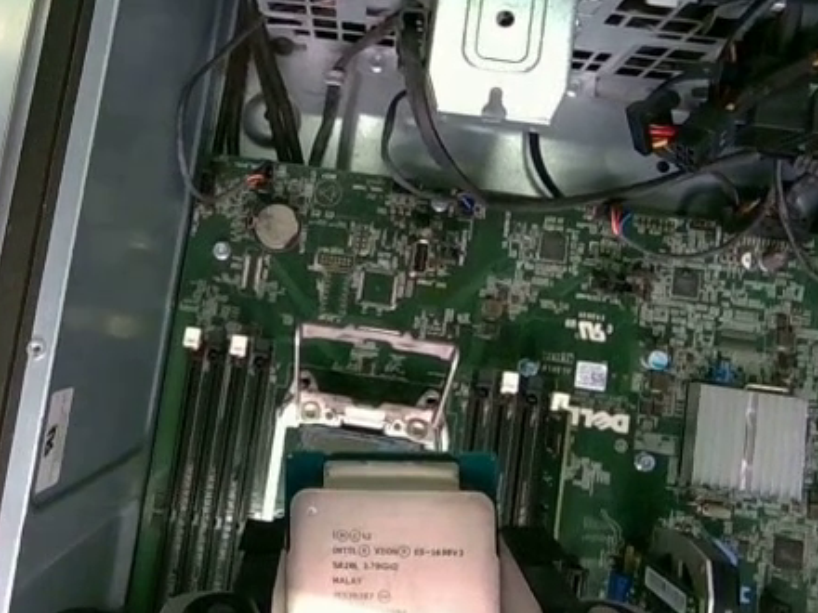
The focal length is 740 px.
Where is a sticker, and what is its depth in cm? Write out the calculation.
Position in the image: (56, 443)
Endpoints: (45, 489), (62, 390)
Size in pixels = sqrt((62 - 45)^2 + (489 - 390)^2) = 100 px
Physical size ≈ 3.0 cm
Distance from the camera = focal length * physical size / size in pixels = 740 * 3.0 / 100 = 22.2 cm
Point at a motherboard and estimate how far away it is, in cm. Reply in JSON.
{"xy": [672, 405], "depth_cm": 31.3}
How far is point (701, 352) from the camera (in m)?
0.315
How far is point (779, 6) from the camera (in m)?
0.251
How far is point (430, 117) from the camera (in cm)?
26.6
